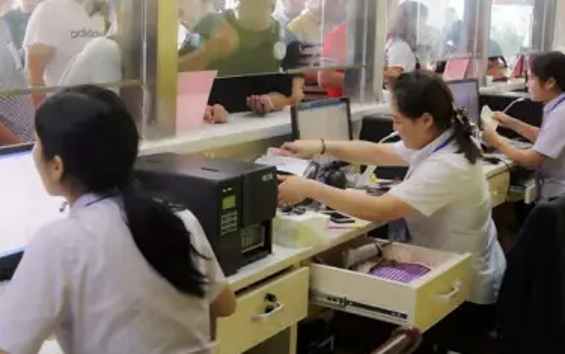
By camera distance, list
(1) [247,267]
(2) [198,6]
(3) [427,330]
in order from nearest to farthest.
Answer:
(1) [247,267] → (3) [427,330] → (2) [198,6]

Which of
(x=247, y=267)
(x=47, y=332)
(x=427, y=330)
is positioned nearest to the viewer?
(x=47, y=332)

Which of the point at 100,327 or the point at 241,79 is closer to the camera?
the point at 100,327

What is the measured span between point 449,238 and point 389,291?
0.51 m

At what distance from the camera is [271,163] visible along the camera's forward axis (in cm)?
288

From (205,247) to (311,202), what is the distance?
3.86ft

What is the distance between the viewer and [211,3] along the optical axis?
3090 mm

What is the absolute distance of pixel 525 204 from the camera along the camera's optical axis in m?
4.21

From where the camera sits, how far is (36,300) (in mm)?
1315

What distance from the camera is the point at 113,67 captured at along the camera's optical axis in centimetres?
270

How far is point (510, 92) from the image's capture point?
5.26 metres

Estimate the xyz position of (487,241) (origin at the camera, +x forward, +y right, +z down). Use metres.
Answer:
(2.70, 0.65, 0.21)

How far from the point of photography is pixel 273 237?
2318mm

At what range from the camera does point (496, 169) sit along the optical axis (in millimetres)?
3671

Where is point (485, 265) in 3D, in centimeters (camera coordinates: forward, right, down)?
(269, 64, 28)

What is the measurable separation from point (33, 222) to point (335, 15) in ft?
7.49

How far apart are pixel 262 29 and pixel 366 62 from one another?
79 cm

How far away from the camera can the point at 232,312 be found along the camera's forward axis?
1.75 m

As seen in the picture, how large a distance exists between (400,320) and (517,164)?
1918 millimetres

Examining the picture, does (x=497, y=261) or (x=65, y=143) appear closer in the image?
(x=65, y=143)

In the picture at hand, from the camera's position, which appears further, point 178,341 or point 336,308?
point 336,308

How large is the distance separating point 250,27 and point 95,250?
2113mm

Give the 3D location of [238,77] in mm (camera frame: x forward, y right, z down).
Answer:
(3393, -177, -401)
